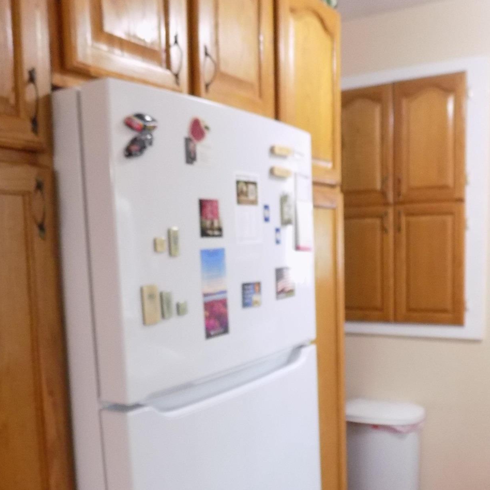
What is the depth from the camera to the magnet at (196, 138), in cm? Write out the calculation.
Edge pixels: (203, 121), (185, 162)
Physical size across the view ≈ 8.6 cm
Size in pixels = √((203 − 185)² + (162 − 121)²) = 45 px
Focal length ≈ 610 px
Depth = focal length × physical size ÷ size in pixels = 610 × 8.6 ÷ 45 = 116.6 cm
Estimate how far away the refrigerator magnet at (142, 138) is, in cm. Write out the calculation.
Edge pixels: (139, 112), (139, 156)
Physical size across the view ≈ 7.7 cm
Size in pixels = 156 − 112 = 44 px
Depth = focal length × physical size ÷ size in pixels = 610 × 7.7 ÷ 44 = 106.8 cm
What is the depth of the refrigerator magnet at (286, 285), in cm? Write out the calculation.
Edge pixels: (284, 266), (285, 298)
Physical size across the view ≈ 7.8 cm
Size in pixels = √((285 − 284)² + (298 − 266)²) = 32 px
Depth = focal length × physical size ÷ size in pixels = 610 × 7.8 ÷ 32 = 148.7 cm
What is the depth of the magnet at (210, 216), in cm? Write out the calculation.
Edge pixels: (209, 199), (211, 237)
Physical size across the view ≈ 7.7 cm
Size in pixels = √((211 − 209)² + (237 − 199)²) = 38 px
Depth = focal length × physical size ÷ size in pixels = 610 × 7.7 ÷ 38 = 123.6 cm
